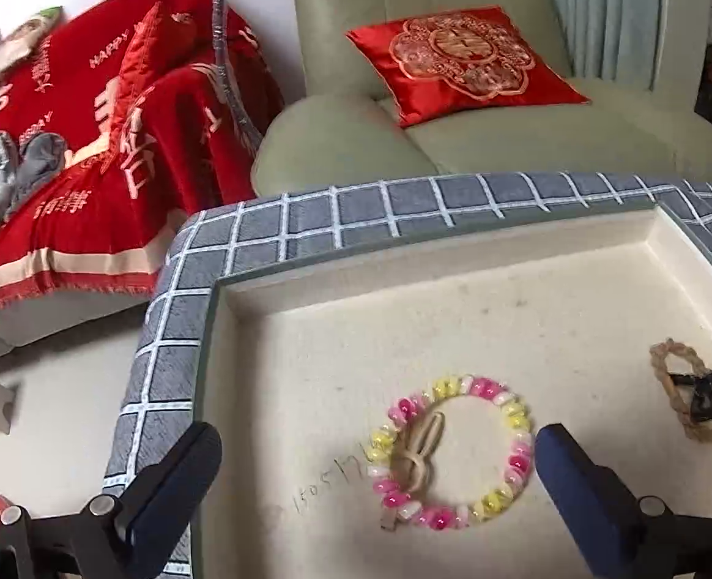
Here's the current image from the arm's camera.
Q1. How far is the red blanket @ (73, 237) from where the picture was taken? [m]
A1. Approx. 0.668 m.

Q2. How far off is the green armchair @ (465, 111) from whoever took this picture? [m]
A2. Approx. 0.634 m.

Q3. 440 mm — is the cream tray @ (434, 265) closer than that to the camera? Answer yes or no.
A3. Yes.

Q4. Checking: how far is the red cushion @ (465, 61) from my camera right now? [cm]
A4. Approx. 64.4 cm.

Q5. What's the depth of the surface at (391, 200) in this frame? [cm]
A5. Approx. 28.3 cm.

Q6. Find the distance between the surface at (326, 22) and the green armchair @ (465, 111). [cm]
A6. Approx. 49.6 cm.

